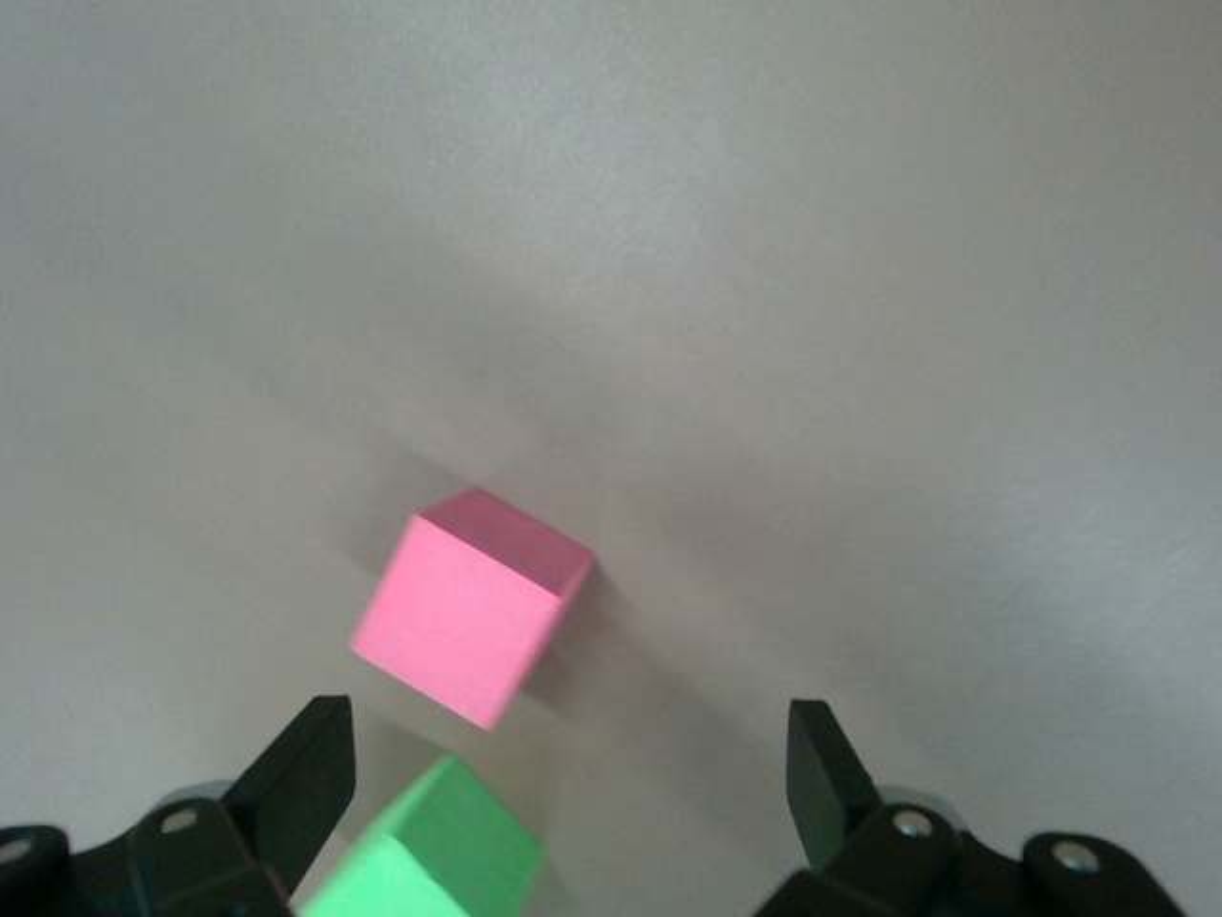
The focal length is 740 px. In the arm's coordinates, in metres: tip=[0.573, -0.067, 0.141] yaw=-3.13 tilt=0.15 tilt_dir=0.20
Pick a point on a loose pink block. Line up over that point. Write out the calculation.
Loose pink block: pixel (474, 608)
Spot straight below the gripper: (645, 573)
Gap right in the picture ≈ -0.054 m
Gap up in the picture ≈ 0.002 m
Picture right, in the arm's axes = (cos(yaw), sin(yaw)) = (cos(-3.13), sin(-3.13)) = (-1.000, -0.012)
Picture up, in the arm's axes = (-sin(yaw), cos(yaw)) = (0.012, -1.000)
Move = gap right * picture right + gap up * picture up = -0.054 * (-1.000, -0.012) + 0.002 * (0.012, -1.000) = (0.054, -0.001) m
New position = tip + move = (0.573, -0.067) + (0.054, -0.001) = (0.627, -0.068) m
Distance to move = sqrt(0.054^2 + (-0.001)^2) = 0.054 m
Lined up to begin with (within 0.02 m)? 0.054 >= 0.02, so no
